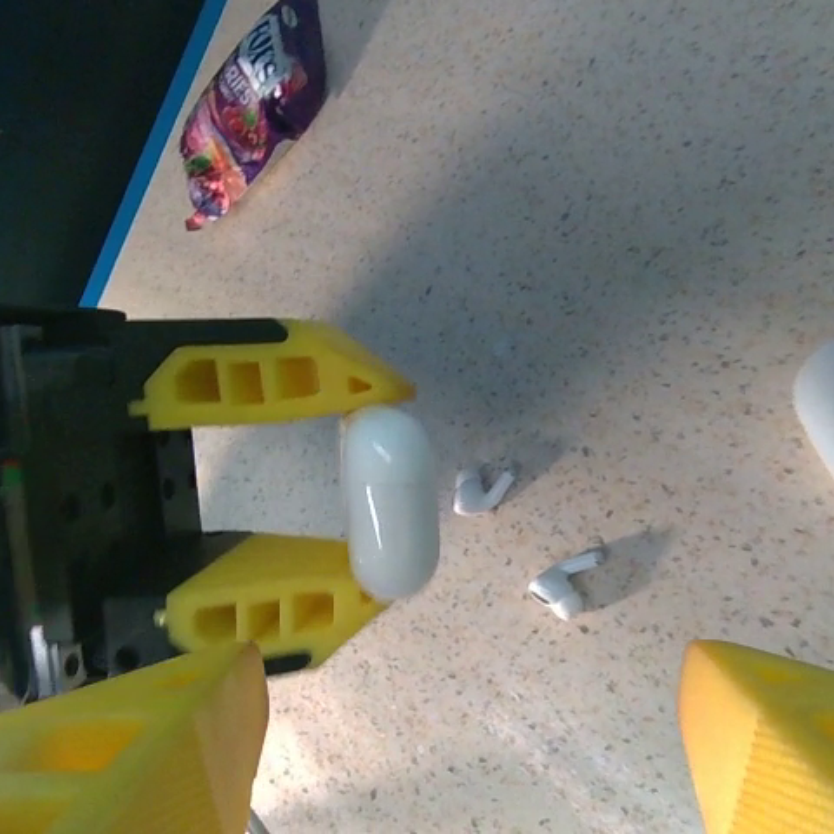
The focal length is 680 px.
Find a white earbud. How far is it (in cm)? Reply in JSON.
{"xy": [471, 499], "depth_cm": 31.3}
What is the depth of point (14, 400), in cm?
15.6
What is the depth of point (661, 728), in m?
0.252
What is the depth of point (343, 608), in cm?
17.1
